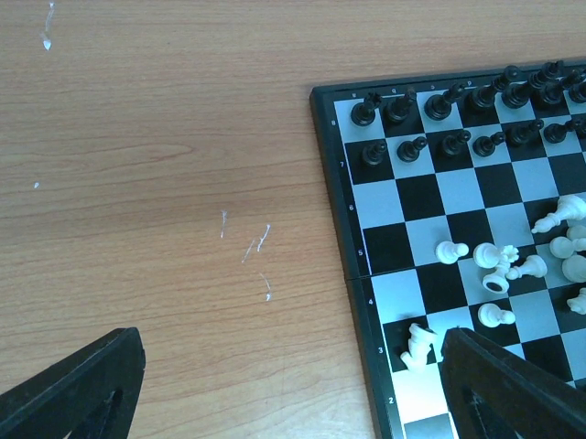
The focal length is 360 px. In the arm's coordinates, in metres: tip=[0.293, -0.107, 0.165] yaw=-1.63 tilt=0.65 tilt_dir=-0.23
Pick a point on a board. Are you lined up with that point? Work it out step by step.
Board: at (396, 208)
Going straight down, the gripper lands at: (263, 316)
Gap right in the image ≈ 0.091 m
Gap up in the image ≈ 0.075 m
Image right, in the arm's axes = (cos(yaw), sin(yaw)) = (cos(-1.63), sin(-1.63)) = (-0.059, -0.998)
Image up, in the arm's axes = (-sin(yaw), cos(yaw)) = (0.998, -0.059)
Move = gap right · image right + gap up · image up = 0.091 · (-0.059, -0.998) + 0.075 · (0.998, -0.059) = (0.069, -0.095) m
New position = tip + move = (0.293, -0.107) + (0.069, -0.095) = (0.362, -0.202) m
Length of the move = √(0.069² + (-0.095)²) = 0.117 m
Lined up (within 0.02 m)? 0.117 ≥ 0.02, so no
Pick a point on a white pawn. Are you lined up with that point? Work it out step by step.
White pawn: at (449, 251)
Going straight down, the gripper lands at: (263, 316)
Gap right in the image ≈ 0.124 m
Gap up in the image ≈ 0.043 m
Image right, in the arm's axes = (cos(yaw), sin(yaw)) = (cos(-1.63), sin(-1.63)) = (-0.059, -0.998)
Image up, in the arm's axes = (-sin(yaw), cos(yaw)) = (0.998, -0.059)
Move = gap right · image right + gap up · image up = 0.124 · (-0.059, -0.998) + 0.043 · (0.998, -0.059) = (0.036, -0.126) m
New position = tip + move = (0.293, -0.107) + (0.036, -0.126) = (0.329, -0.233) m
Length of the move = √(0.036² + (-0.126)²) = 0.131 m
Lined up (within 0.02 m)? 0.131 ≥ 0.02, so no
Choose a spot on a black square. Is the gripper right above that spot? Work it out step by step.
Black square: at (387, 241)
Going straight down, the gripper lands at: (263, 316)
Gap right in the image ≈ 0.084 m
Gap up in the image ≈ 0.051 m
Image right, in the arm's axes = (cos(yaw), sin(yaw)) = (cos(-1.63), sin(-1.63)) = (-0.059, -0.998)
Image up, in the arm's axes = (-sin(yaw), cos(yaw)) = (0.998, -0.059)
Move = gap right · image right + gap up · image up = 0.084 · (-0.059, -0.998) + 0.051 · (0.998, -0.059) = (0.046, -0.087) m
New position = tip + move = (0.293, -0.107) + (0.046, -0.087) = (0.339, -0.194) m
Length of the move = √(0.046² + (-0.087)²) = 0.098 m
Lined up (within 0.02 m)? 0.098 ≥ 0.02, so no
